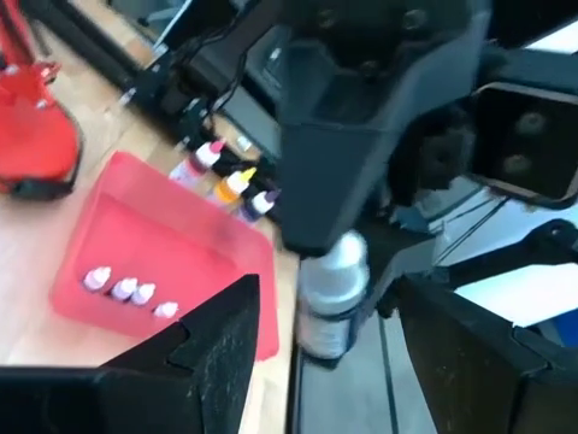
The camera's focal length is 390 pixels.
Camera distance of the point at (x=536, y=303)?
2.240 m.
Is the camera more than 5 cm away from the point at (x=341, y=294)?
Yes.
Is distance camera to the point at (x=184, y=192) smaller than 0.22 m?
No.
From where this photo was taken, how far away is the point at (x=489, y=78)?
0.144 m.
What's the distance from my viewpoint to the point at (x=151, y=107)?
0.606 m.
